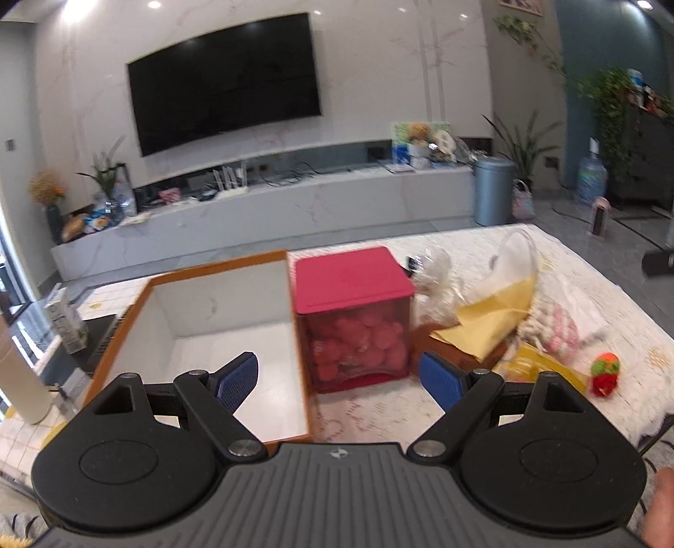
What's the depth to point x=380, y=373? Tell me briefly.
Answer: About 36 centimetres from the camera.
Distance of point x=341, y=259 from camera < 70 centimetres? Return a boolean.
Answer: True
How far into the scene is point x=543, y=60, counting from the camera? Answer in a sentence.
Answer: It's 155 centimetres away.
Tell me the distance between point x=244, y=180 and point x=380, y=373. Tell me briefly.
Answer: Best guess: 178 centimetres.
